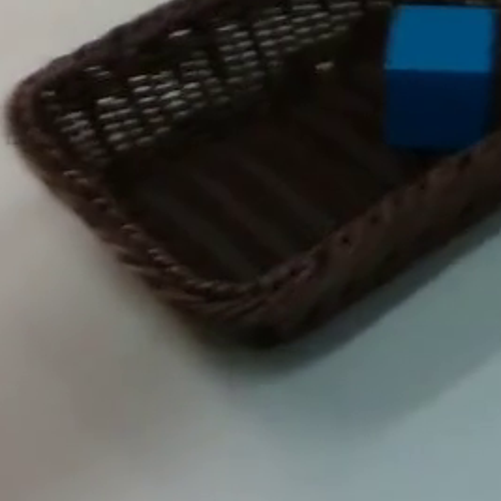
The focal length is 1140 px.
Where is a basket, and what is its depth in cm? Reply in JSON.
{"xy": [207, 134], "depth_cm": 59.5}
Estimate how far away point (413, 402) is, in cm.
48.5
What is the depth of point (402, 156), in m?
0.582
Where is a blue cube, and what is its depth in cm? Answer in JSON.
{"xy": [440, 55], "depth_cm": 54.3}
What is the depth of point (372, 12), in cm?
63.9
